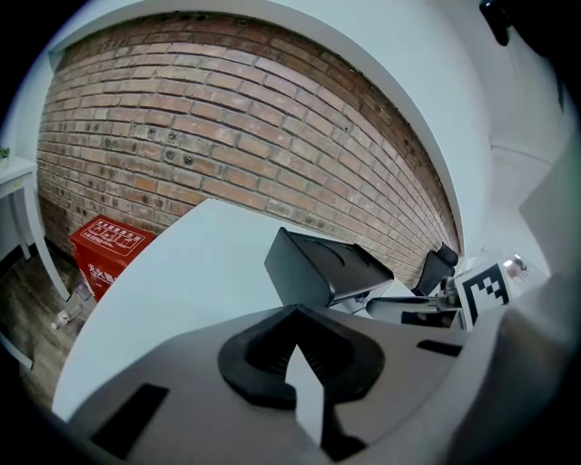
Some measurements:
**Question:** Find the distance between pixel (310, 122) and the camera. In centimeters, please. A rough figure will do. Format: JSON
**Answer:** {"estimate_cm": 40}

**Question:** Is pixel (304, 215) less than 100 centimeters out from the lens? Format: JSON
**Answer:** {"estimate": true}

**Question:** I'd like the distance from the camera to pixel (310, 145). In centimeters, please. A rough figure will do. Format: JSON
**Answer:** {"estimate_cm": 43}

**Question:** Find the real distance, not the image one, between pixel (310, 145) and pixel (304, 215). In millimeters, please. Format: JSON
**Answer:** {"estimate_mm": 267}

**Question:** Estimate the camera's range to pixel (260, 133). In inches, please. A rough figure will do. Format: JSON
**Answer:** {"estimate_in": 15}

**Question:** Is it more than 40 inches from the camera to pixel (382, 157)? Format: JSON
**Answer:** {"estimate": false}

